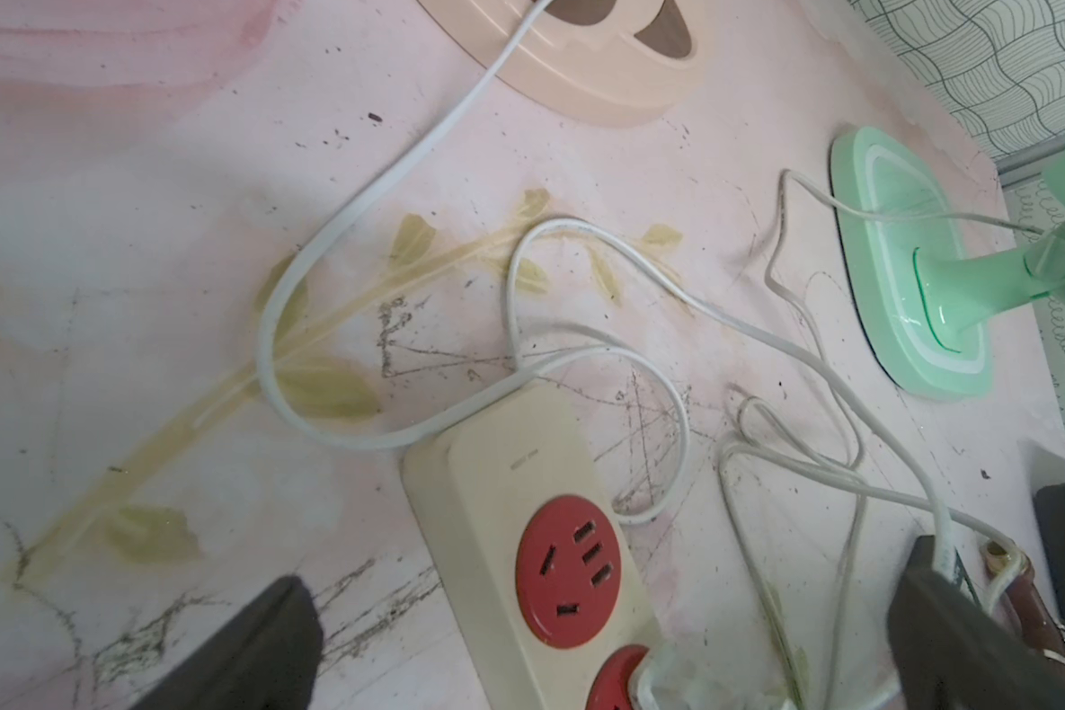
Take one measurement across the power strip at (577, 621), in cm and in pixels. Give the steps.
Actual size ~ 5.3 cm
Edge pixels: (475, 662), (646, 594)
Size in pixels = sqrt((646 - 475)**2 + (662 - 594)**2) = 184 px
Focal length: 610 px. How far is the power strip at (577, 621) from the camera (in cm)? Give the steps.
Distance from the camera = focal length * actual size / size in pixels = 610 * 5.3 / 184 = 17.6 cm
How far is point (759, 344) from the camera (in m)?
0.322
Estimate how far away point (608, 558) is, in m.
0.182
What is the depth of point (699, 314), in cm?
29.5
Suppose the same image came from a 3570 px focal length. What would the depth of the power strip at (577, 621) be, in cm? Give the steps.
Distance from the camera = focal length * actual size / size in pixels = 3570 * 5.3 / 184 = 102.8 cm
